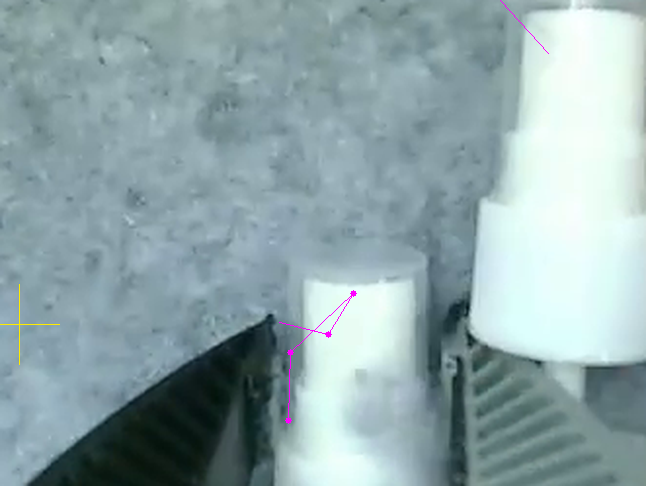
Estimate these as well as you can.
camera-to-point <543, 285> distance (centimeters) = 11.3
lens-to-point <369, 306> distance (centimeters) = 11.6
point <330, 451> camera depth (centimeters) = 12.0
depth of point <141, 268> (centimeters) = 11.7
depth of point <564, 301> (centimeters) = 11.2
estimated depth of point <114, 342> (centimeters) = 12.1
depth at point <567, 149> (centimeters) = 10.9
